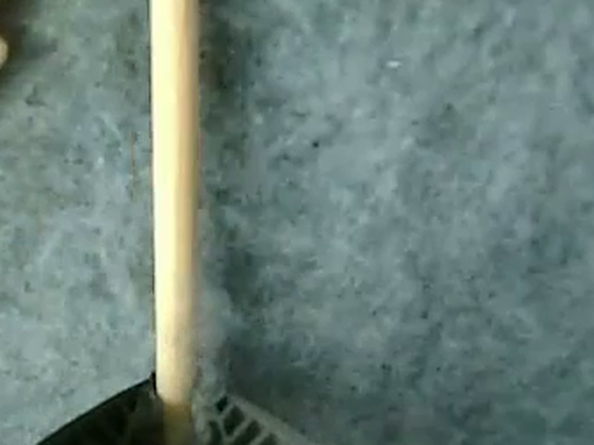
[request] closer to camera: the single chopstick @ column 174, row 114 or the spot at column 341, row 289?
[reply] The single chopstick @ column 174, row 114.
[request] What distance separates the spot at column 64, row 249 from the camera?
[reply] 0.113 m.
[request] Tell me if the spot at column 399, row 142 is beyond 0.056 m from the camera.
[reply] Yes.
[request] Estimate the distance from the camera to the spot at column 48, row 337.
[reply] 0.118 m.
[request] Give me the range from the camera to the spot at column 98, row 2.
[reply] 0.100 m.
[request] need distance the single chopstick @ column 174, row 114 to the spot at column 98, row 2
[reply] 0.017 m.
